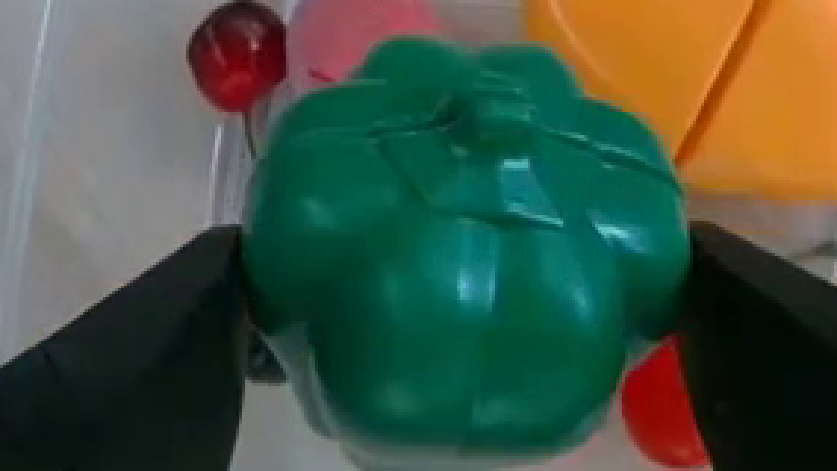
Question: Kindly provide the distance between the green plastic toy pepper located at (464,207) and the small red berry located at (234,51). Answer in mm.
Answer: about 115mm

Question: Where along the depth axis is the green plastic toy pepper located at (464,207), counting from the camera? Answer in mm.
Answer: about 90mm

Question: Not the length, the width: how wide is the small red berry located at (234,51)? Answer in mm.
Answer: about 23mm

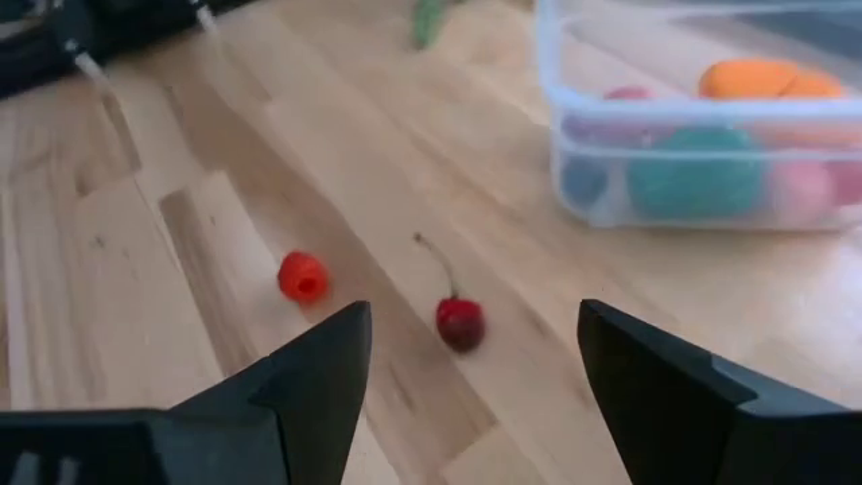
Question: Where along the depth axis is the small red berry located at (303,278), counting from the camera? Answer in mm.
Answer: about 204mm

